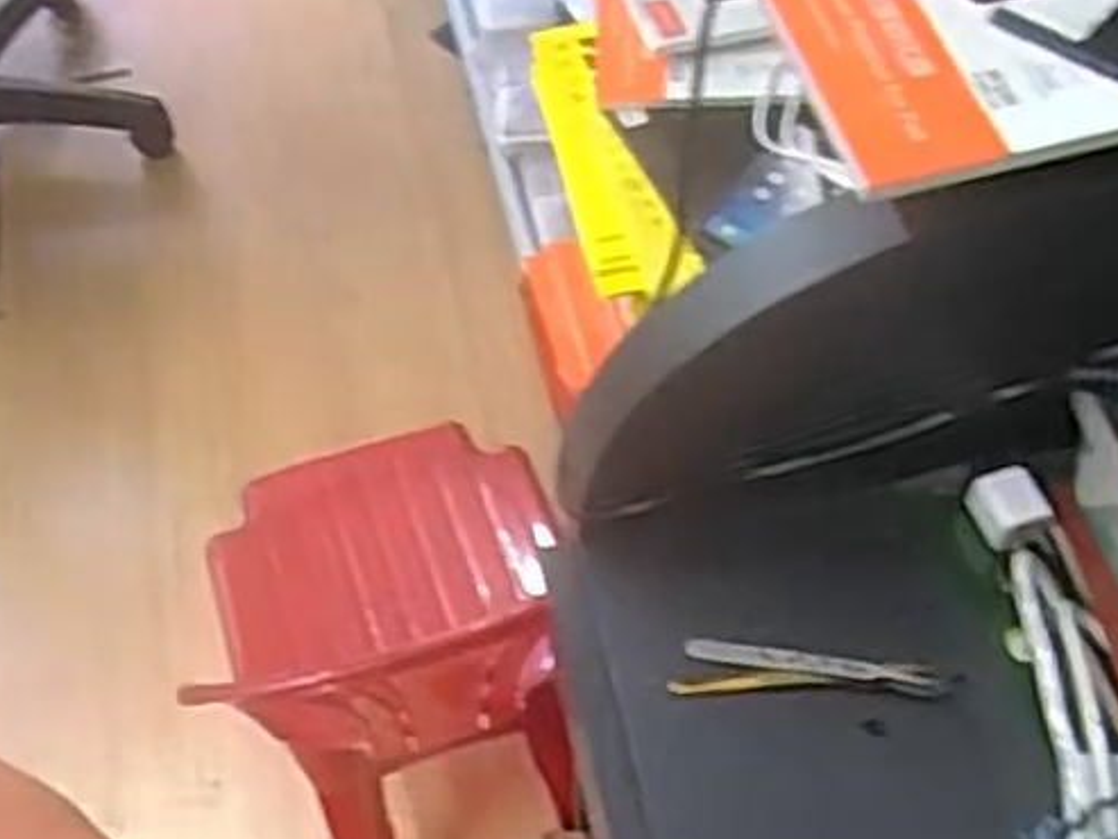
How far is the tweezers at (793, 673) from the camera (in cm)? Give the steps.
Edges: (672, 678), (949, 684)
Physical span across the line of sight ≈ 12.9 cm
Span in the image = √((949 - 672)² + (684 - 678)²) = 277 px
Focal length ≈ 1440 px
Depth = focal length · physical span / span in the image = 1440 · 12.9 / 277 = 67.1 cm
